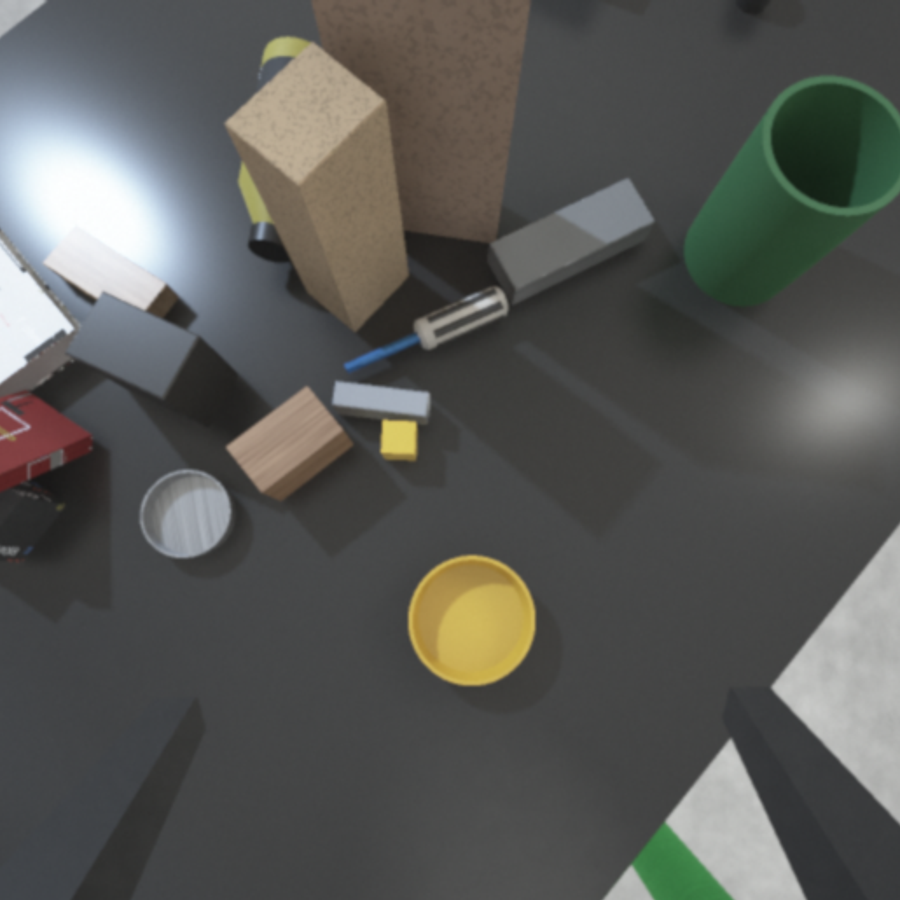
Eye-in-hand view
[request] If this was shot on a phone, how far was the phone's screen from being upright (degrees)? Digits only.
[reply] 78
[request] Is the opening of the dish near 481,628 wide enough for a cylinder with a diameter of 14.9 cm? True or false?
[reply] false
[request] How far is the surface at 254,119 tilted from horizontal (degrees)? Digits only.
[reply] 0
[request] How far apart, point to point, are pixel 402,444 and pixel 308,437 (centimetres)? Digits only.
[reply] 6.3
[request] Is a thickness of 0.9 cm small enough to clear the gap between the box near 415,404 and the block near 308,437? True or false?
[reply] false
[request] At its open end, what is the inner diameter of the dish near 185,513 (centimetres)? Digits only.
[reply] 5.7
